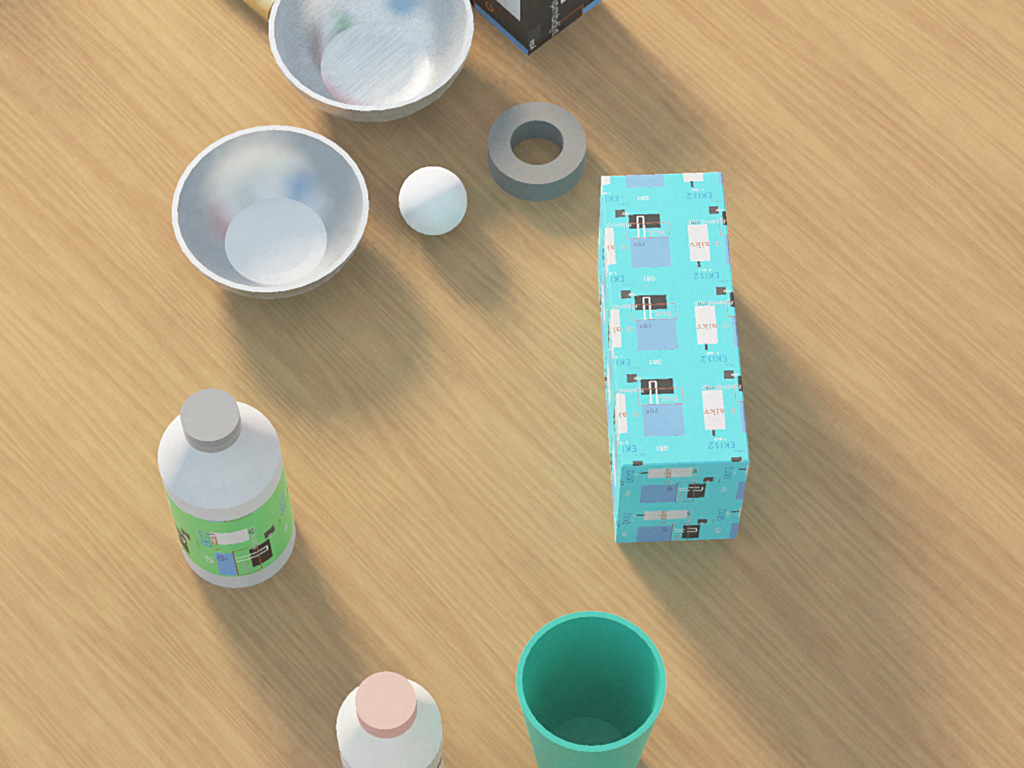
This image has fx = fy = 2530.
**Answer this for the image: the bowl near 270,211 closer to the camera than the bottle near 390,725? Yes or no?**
no

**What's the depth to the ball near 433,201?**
1.46 meters

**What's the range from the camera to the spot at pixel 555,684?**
1.31 meters

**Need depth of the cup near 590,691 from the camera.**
1.32 meters

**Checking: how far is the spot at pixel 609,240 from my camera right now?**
1.38 meters

